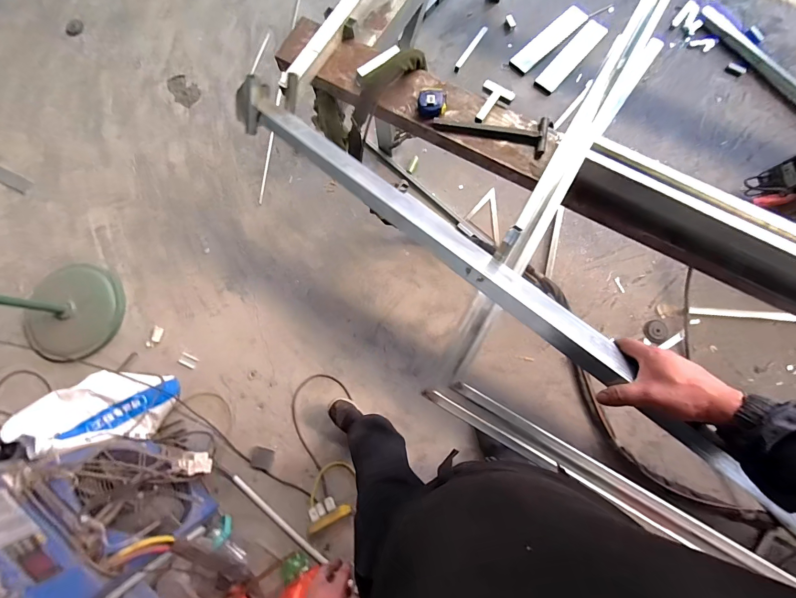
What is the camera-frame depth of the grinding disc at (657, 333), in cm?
144.0
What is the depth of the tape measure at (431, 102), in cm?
87.2
